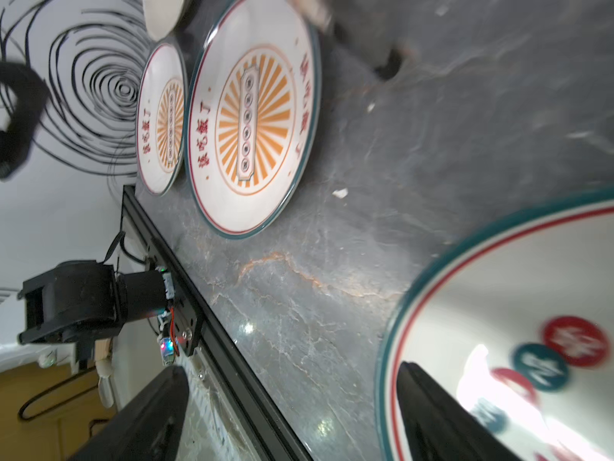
Operator: What distance is point <581, 432> from the camera at in m?
Robot: 0.109m
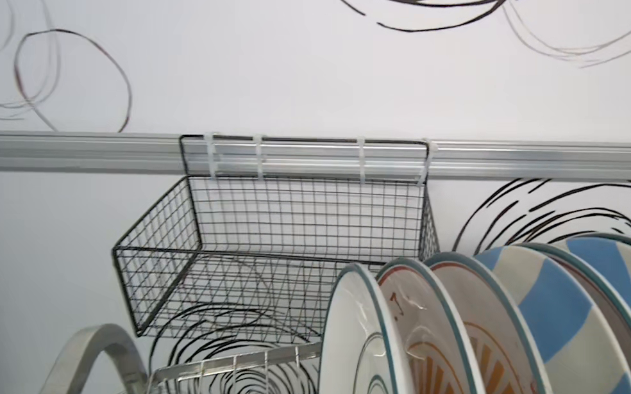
Operator: What distance is point <326, 106> from the camera at in m?
Robot: 0.480m
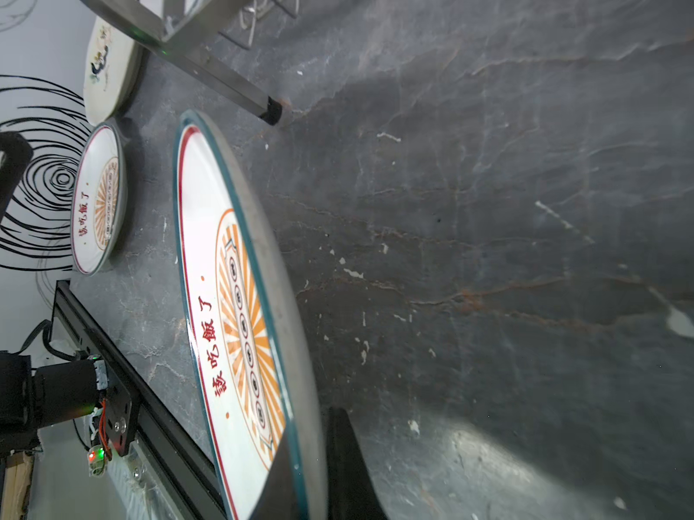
Operator: What distance is point <514, 492> from the camera at in m?
Robot: 0.125m
